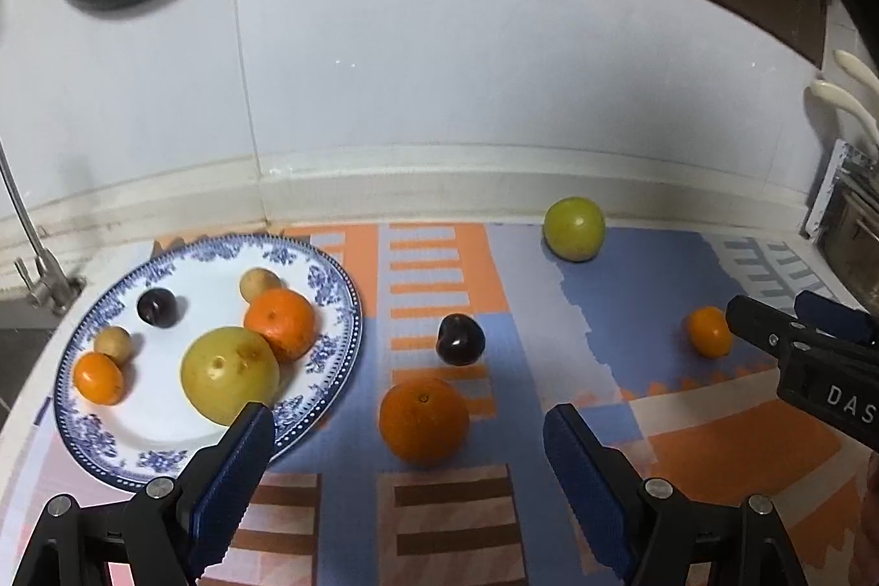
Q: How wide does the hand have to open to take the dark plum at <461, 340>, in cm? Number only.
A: 2.7
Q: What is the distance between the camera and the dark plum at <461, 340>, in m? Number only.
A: 0.208
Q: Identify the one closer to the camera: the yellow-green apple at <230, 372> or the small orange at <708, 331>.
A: yellow-green apple
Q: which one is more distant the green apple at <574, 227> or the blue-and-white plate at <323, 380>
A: green apple
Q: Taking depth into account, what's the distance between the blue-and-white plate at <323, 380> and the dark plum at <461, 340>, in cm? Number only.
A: 7.5
